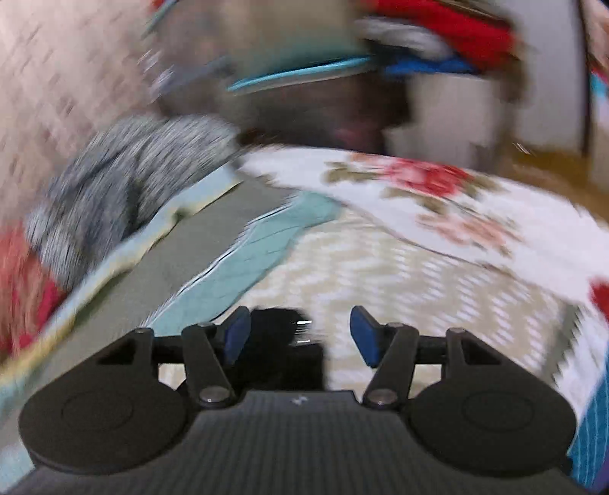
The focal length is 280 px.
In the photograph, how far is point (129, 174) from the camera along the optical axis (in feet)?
1.73

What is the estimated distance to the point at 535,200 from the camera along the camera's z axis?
26.5 cm

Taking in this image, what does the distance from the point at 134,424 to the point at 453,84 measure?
0.47m

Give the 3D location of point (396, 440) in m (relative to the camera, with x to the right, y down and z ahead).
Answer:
(0.017, 0.036, 0.042)

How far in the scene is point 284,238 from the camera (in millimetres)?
347

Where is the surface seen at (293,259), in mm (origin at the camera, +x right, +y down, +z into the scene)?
(-13, 13, 316)

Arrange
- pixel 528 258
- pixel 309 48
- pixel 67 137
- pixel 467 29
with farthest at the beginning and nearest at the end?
pixel 67 137 → pixel 309 48 → pixel 467 29 → pixel 528 258

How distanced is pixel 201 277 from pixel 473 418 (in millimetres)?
351

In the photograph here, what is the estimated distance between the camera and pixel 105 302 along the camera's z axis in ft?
1.25

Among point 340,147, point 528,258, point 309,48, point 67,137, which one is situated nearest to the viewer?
point 528,258

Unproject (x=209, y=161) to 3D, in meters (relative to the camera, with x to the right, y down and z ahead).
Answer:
(-0.198, -0.180, 0.554)

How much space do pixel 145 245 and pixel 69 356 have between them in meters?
0.25

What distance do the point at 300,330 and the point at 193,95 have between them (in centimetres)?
94.4

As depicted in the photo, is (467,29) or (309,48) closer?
(467,29)

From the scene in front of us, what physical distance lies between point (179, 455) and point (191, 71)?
3.559 feet

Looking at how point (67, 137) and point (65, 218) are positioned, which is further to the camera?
point (67, 137)

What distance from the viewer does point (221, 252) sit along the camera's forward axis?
0.38m

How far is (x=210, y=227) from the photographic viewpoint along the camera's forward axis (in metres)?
0.43

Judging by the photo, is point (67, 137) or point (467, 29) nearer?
point (467, 29)

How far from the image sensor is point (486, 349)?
71 mm

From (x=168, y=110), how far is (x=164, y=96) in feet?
0.25

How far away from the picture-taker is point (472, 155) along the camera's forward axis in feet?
1.25

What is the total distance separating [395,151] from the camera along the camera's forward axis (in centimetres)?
48.2
